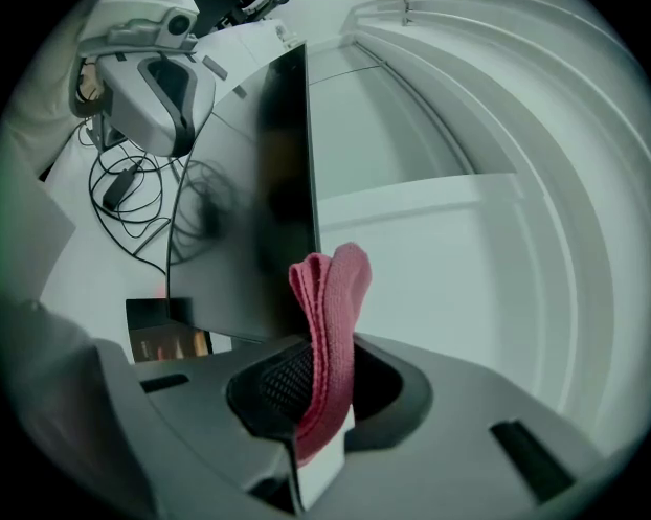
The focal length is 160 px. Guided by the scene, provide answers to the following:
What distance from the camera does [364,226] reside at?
43.5cm

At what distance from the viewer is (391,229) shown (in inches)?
16.14

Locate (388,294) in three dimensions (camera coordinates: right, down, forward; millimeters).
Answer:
(164, 91, 389)

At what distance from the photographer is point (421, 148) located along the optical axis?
0.594 meters

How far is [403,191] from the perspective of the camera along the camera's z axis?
39.2cm

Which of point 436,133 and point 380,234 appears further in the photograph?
point 436,133

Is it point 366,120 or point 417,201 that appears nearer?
point 417,201

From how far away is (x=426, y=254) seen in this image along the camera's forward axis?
0.369 meters

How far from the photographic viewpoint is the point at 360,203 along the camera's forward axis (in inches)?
17.11

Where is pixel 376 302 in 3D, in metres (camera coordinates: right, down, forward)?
(0.133, 0.114, 0.398)

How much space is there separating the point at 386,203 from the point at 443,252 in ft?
0.664

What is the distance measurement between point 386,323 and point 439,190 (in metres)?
0.391

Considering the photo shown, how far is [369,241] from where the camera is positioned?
42.6cm

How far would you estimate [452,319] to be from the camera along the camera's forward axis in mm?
318

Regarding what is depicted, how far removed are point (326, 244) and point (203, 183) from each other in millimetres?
342

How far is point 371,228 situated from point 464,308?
0.328 metres

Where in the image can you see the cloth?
[326,326]
